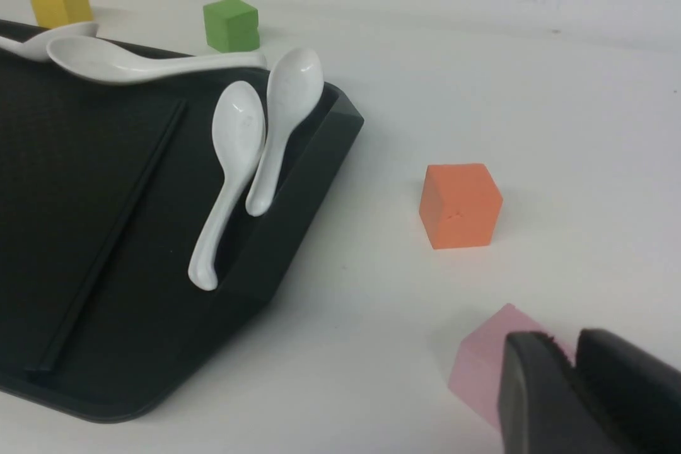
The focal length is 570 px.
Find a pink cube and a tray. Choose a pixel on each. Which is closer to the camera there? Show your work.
Pink cube: at (478, 363), depth ≈ 23.5 cm
Tray: at (141, 326), depth ≈ 26.8 cm
Comparison: 23.5 < 26.8
Closer: pink cube
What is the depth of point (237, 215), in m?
0.321
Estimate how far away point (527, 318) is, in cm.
24.9
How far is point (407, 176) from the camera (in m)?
0.368
